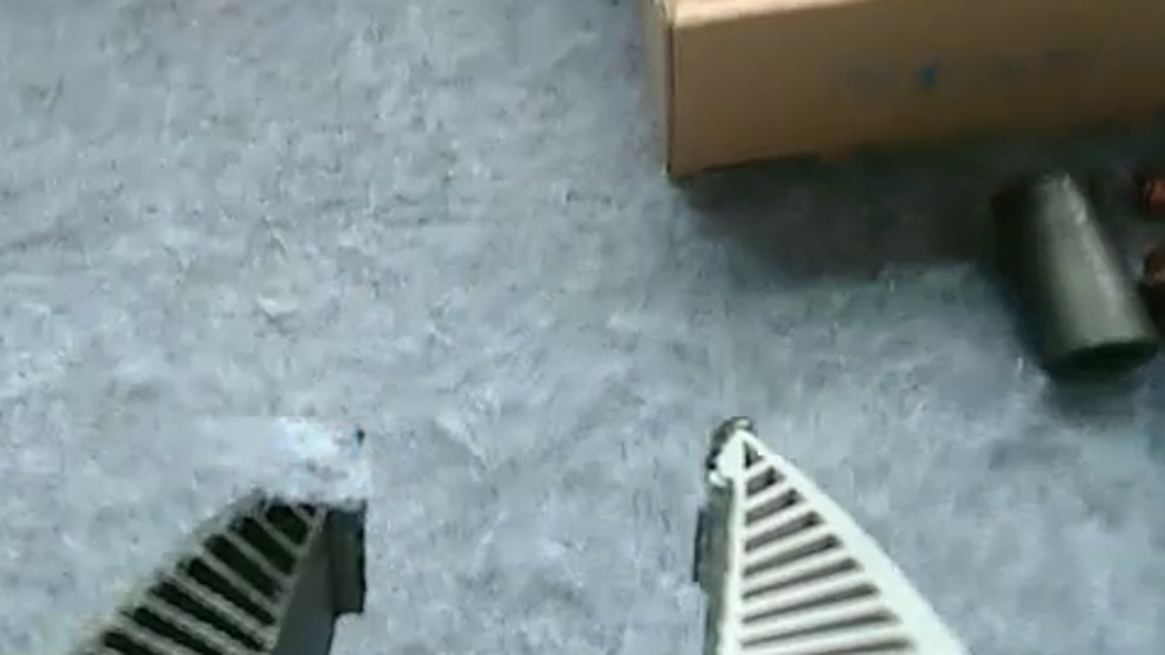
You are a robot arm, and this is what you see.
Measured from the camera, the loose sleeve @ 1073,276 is 7.4 inches away.
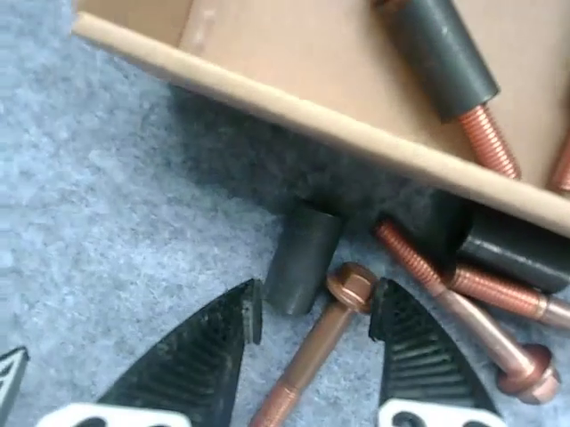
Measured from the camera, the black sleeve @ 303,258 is 4.9 inches away.
